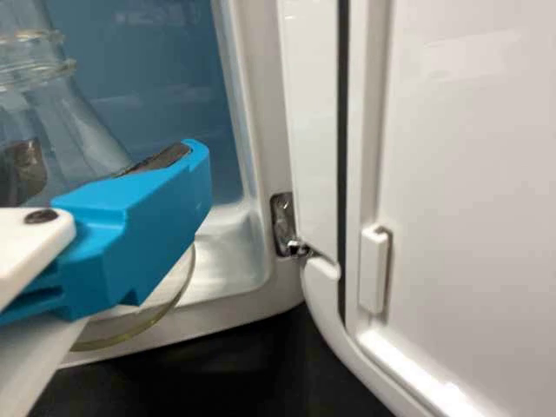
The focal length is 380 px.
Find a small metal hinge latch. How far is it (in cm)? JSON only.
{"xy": [290, 247], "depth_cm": 15.9}
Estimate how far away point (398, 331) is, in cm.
13.7
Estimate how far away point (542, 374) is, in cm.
9.6
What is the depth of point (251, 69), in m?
0.135
